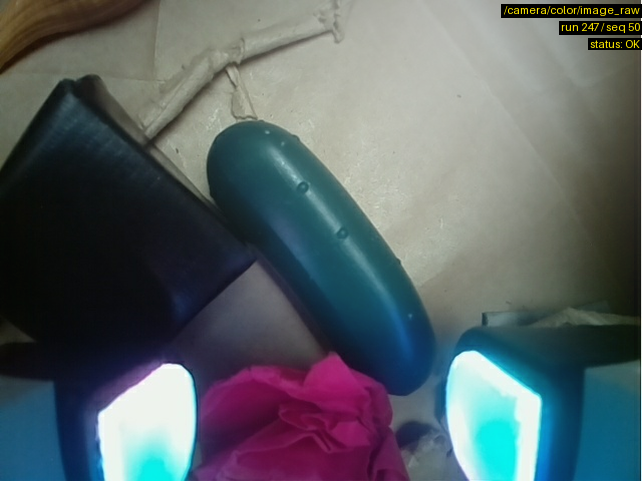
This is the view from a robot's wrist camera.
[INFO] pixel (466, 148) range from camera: 116 mm.
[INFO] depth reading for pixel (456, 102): 114 mm.
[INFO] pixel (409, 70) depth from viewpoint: 111 mm.
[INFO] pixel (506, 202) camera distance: 120 mm.
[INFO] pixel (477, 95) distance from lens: 114 mm.
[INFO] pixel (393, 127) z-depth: 113 mm.
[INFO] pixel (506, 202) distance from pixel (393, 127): 51 mm.
